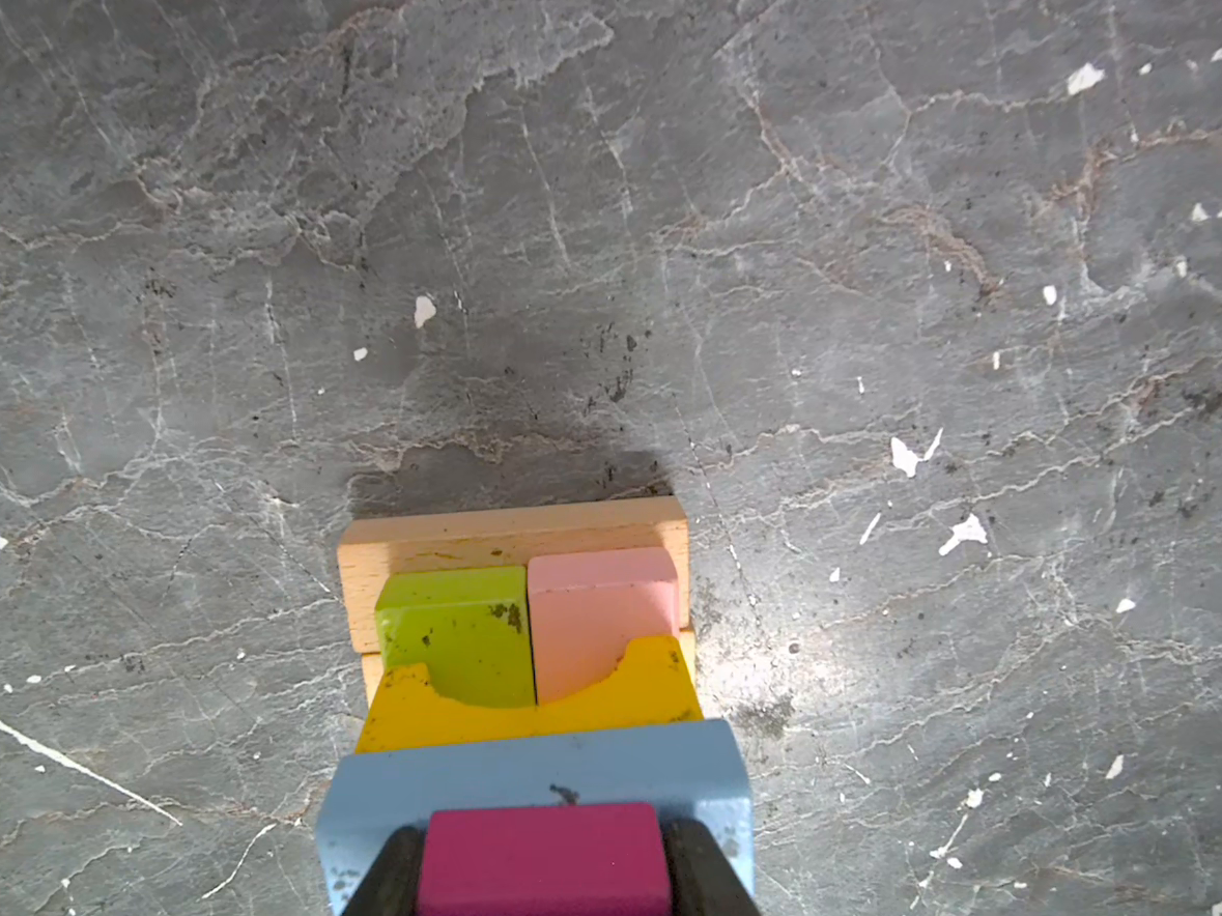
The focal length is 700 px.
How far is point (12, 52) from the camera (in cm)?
13.3
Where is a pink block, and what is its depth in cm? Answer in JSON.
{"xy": [565, 865], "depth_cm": 8.3}
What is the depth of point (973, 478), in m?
0.160
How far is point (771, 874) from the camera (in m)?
0.192
